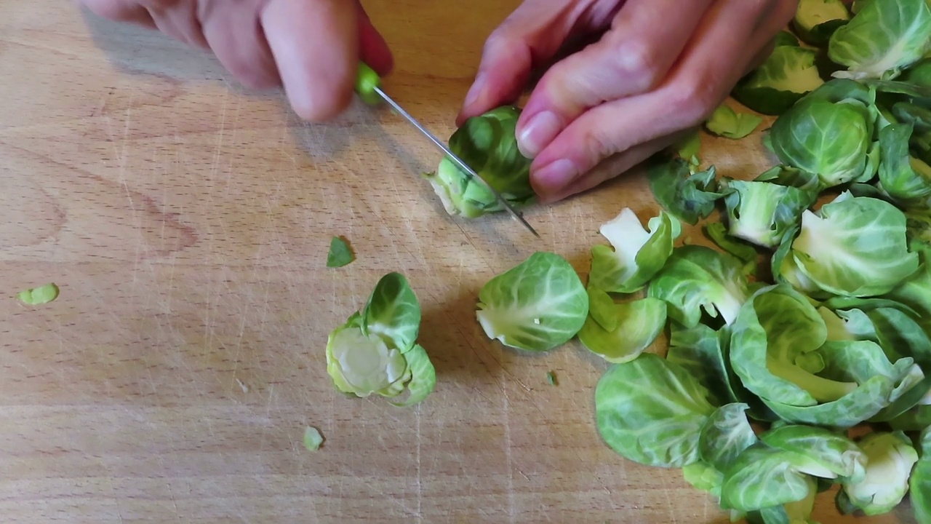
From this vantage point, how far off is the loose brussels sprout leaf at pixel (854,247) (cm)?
26.6cm
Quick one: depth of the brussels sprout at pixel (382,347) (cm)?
24.7cm
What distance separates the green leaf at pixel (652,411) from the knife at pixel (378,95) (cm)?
12.2cm
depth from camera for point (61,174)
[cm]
26.2cm
